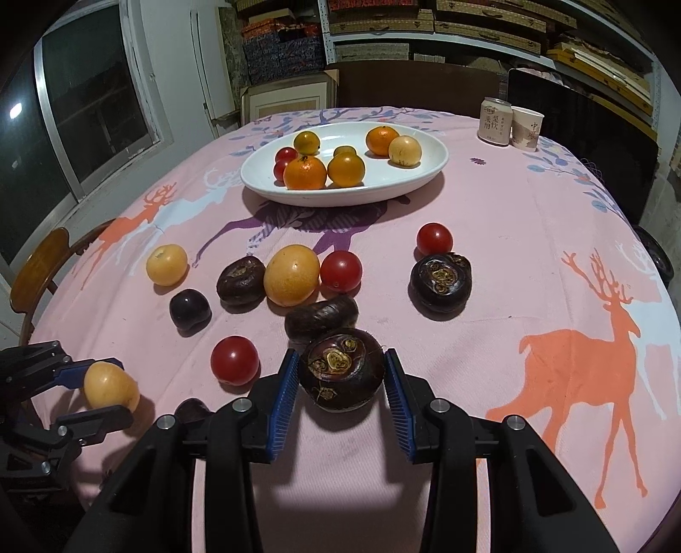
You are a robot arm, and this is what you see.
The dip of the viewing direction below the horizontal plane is 46°.
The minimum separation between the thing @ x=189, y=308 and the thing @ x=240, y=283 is 1.1 cm.
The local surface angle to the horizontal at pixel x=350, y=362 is 8°.
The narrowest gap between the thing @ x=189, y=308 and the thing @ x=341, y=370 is 10.2 cm.
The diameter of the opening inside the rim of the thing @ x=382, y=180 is 25.0 cm.
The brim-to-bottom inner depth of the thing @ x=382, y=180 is 3.1 cm.
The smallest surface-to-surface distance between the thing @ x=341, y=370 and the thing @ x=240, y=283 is 7.7 cm.
